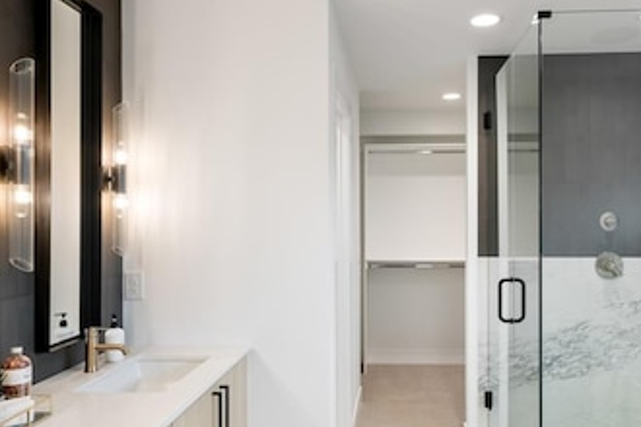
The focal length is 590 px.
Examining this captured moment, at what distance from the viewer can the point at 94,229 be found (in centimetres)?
252

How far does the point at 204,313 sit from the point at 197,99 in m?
0.96

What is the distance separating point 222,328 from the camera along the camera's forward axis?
8.83ft

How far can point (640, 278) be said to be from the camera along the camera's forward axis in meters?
2.90

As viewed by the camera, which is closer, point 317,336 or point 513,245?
point 317,336

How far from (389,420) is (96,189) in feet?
9.23

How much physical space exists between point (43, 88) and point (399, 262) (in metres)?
4.12

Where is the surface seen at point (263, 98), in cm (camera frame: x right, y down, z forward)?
(-24, -51, 269)

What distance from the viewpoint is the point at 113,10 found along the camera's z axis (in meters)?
2.73

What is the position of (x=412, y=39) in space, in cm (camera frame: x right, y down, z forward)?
(55, -101, 343)

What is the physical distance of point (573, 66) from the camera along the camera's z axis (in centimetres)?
279

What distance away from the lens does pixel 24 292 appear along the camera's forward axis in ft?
6.91

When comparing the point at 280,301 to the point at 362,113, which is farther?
the point at 362,113

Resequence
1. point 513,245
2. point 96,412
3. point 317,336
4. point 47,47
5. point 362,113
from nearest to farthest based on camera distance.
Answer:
point 96,412
point 47,47
point 317,336
point 513,245
point 362,113

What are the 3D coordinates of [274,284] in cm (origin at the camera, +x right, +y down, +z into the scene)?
(-19, 32, 266)

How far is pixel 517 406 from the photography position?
3.12 meters

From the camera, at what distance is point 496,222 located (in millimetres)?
3800

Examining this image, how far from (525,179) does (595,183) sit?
0.34 m

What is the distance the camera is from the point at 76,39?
2430 mm

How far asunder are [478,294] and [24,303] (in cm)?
269

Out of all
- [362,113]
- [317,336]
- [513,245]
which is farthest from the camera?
[362,113]

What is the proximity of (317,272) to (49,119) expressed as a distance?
1197mm

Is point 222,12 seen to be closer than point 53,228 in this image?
No
